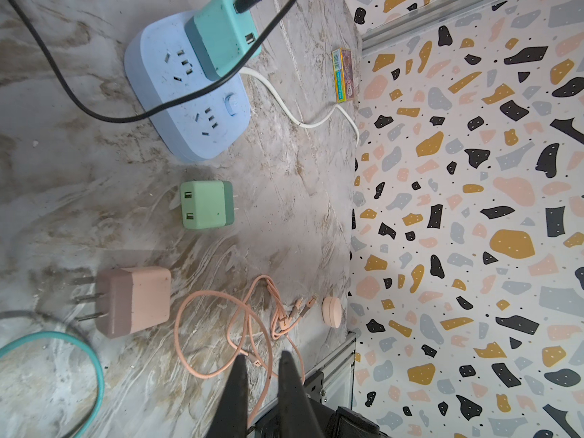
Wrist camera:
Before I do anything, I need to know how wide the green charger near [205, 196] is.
5cm
